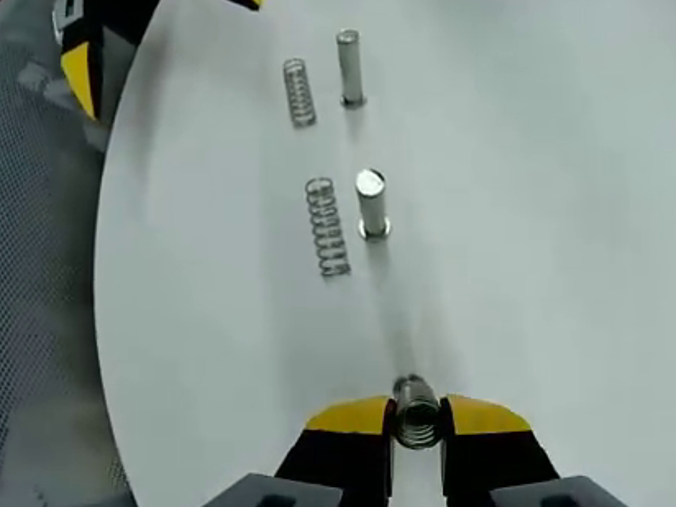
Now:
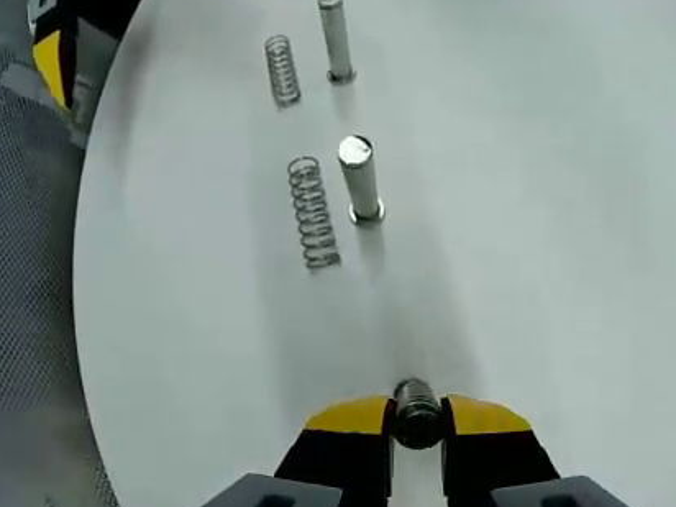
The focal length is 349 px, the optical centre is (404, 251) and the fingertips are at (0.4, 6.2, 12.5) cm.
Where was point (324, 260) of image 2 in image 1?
[336, 270]
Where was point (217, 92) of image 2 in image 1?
[236, 109]
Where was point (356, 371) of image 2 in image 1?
[357, 372]
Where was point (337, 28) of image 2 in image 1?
[352, 57]
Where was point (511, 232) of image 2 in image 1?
[501, 249]
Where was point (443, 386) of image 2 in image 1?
[436, 386]
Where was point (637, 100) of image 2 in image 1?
[627, 125]
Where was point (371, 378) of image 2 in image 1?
[371, 378]
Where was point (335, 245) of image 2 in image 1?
[346, 257]
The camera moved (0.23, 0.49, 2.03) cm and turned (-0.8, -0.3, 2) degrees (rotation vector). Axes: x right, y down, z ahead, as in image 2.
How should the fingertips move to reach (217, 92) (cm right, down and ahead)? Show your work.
Same point in image 1: (236, 109)
Lens distortion: too large to triangulate
Depth by eye ≈ 18.1 cm
Right of the camera ≈ -11.8 cm
Down from the camera ≈ -10.0 cm
Offset = (right, down, depth) - fingertips = (-11.8, -10.0, 18.1) - (0.4, 6.2, 12.5) = (-12.2, -16.2, 5.6) cm
Would the fingertips close on that exact spot? no
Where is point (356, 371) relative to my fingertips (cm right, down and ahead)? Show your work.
Same point in image 1: (357, 372)
Lens distortion: small
With the camera's turn undone = (357, 372) rotated by (0.8, 0.3, -2) degrees = (363, 368)
Disparity in x = 363 - 356 = 7 px, too small to triangulate
Depth by eye ≈ 14.4 cm
Right of the camera ≈ -2.1 cm
Down from the camera ≈ 5.2 cm
Offset = (right, down, depth) - fingertips = (-2.1, 5.2, 14.4) - (0.4, 6.2, 12.5) = (-2.5, -1.0, 1.9) cm
Would the fingertips close on that exact spot? no
